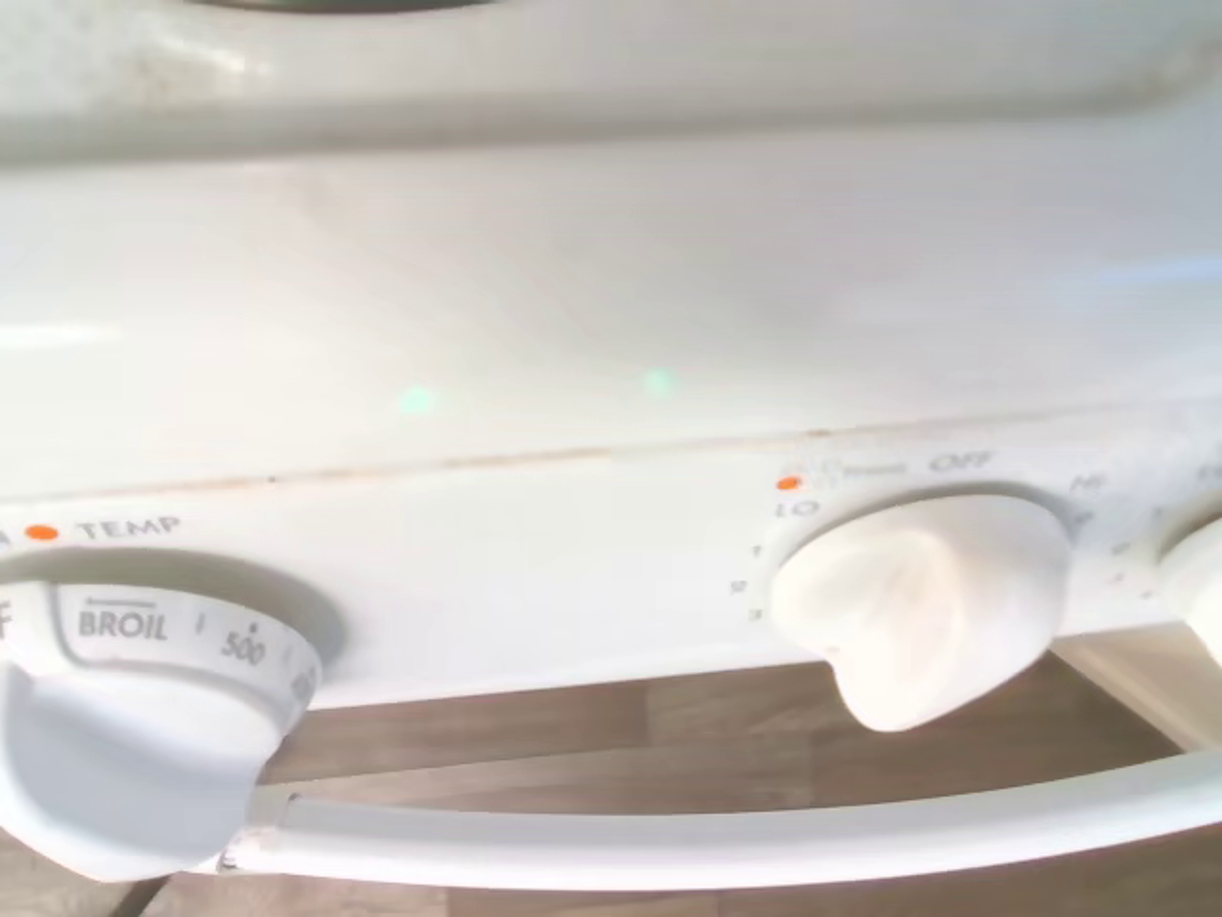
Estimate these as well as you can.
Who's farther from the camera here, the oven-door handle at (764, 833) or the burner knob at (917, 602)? the oven-door handle
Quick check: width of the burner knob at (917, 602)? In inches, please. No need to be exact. 2 in
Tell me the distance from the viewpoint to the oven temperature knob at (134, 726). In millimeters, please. 167 mm
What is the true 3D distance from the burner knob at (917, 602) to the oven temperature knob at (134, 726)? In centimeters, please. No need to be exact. 12 cm
